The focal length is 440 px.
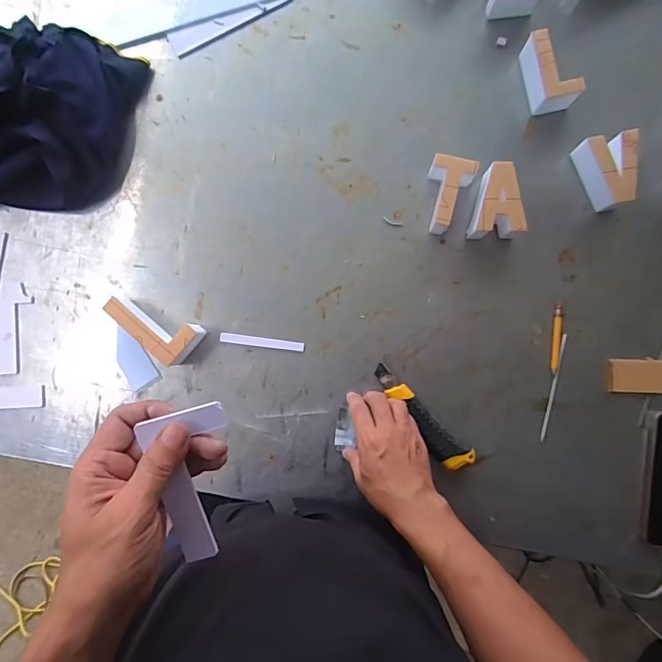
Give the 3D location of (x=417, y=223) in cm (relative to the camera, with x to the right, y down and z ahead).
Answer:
(11.3, -14.0, 57.4)

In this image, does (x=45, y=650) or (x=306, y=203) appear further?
(x=306, y=203)

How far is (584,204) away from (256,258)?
1.406ft

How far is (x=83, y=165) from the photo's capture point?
55.6 cm

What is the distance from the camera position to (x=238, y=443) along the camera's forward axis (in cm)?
57.2

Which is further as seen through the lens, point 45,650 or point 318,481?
point 318,481

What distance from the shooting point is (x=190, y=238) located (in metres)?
0.59

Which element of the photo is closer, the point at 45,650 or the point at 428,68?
the point at 45,650

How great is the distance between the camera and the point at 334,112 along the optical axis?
1.903 ft

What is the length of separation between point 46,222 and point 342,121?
41.6 centimetres

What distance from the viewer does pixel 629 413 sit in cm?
55.5

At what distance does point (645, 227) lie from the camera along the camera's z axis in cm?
56.3

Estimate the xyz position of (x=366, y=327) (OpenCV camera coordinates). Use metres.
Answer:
(0.046, -0.004, 0.570)

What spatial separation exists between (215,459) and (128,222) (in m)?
0.42

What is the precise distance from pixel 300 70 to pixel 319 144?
0.341ft

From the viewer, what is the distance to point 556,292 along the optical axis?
0.56 meters

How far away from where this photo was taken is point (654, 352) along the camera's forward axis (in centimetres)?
55.8

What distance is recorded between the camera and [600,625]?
1267 mm

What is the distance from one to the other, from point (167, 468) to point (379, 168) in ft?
1.50

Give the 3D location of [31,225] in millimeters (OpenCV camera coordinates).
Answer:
(-401, -142, 592)

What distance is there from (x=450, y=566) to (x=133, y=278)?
19.77 inches
